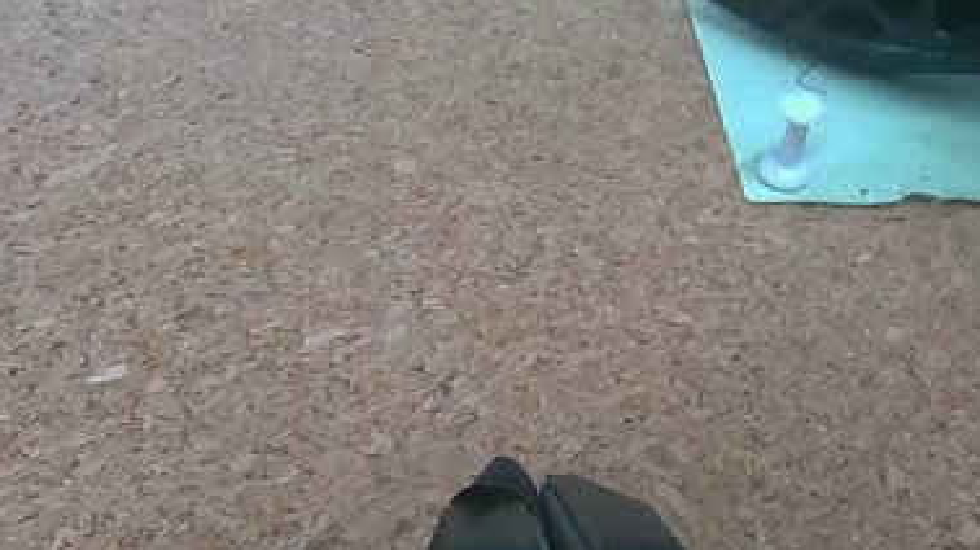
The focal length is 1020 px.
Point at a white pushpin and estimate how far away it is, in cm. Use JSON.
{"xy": [784, 167], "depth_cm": 14.4}
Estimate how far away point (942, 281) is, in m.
0.133
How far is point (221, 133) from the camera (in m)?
0.147
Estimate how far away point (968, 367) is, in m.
0.123
